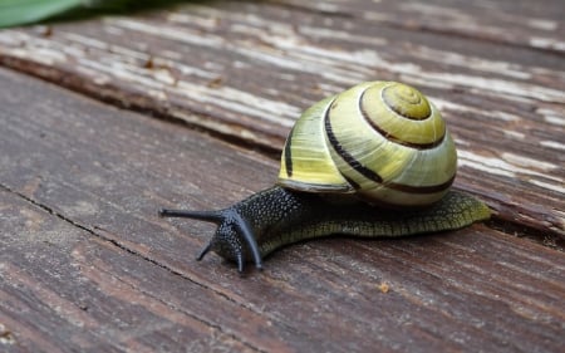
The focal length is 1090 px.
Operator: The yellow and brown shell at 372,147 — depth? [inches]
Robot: Maybe 5.3 inches.
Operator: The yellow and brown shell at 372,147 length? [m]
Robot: Maybe 0.021 meters.
